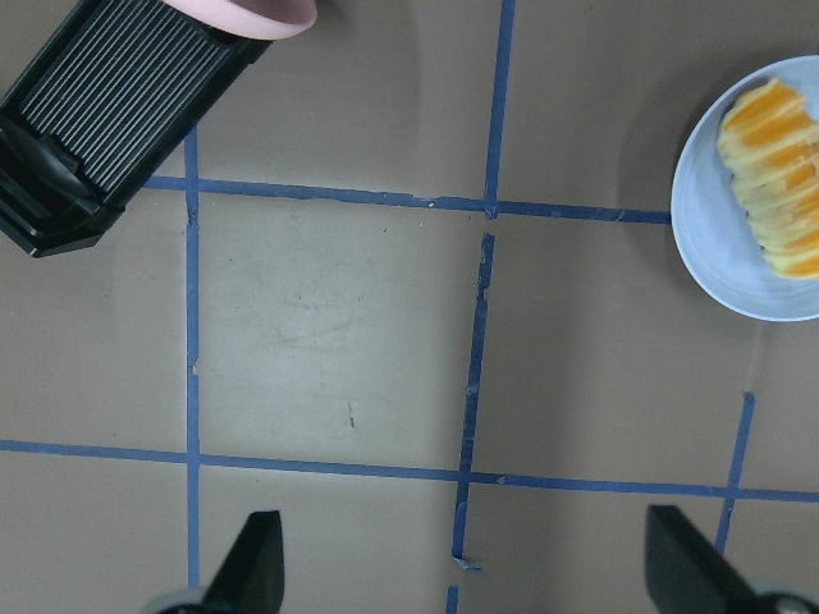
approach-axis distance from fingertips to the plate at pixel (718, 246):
0.331m
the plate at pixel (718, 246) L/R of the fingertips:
Right
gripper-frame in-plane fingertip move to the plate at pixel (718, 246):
Right: 0.232m, up: 0.072m
